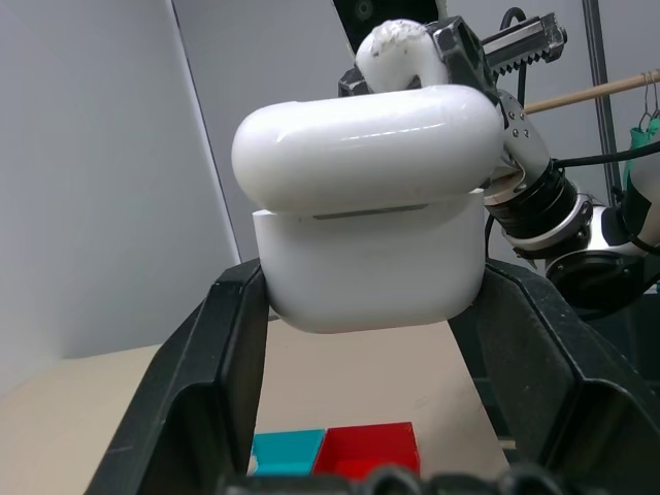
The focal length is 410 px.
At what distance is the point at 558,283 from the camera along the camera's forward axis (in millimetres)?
314

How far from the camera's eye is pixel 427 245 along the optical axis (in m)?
0.083

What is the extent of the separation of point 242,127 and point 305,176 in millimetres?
15

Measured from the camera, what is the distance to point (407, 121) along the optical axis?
66 mm

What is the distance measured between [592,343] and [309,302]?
0.170 ft

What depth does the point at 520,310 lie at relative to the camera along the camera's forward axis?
7.3 centimetres

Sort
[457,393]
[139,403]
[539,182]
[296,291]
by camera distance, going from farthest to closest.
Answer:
[457,393] > [539,182] > [296,291] > [139,403]

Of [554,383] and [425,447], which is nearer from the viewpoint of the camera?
[554,383]

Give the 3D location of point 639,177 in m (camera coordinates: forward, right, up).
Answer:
(0.273, 0.210, 0.049)

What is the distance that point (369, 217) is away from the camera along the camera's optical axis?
0.267 feet

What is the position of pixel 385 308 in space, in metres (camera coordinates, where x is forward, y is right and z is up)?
(0.087, 0.012, -0.013)

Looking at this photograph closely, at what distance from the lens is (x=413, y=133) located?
0.217 feet

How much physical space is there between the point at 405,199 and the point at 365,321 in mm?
30

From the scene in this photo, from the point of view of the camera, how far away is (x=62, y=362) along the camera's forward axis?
2.645ft

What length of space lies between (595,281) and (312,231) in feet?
0.989

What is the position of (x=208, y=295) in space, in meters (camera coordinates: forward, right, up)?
(0.077, -0.023, -0.009)

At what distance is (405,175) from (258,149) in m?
0.025

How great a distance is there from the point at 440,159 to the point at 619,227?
30.1 cm

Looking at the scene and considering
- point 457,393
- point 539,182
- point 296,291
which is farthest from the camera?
point 457,393

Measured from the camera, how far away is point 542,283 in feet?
0.249

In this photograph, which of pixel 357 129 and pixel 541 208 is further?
pixel 541 208

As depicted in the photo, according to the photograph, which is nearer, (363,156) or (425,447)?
(363,156)

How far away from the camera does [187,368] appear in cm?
6.2
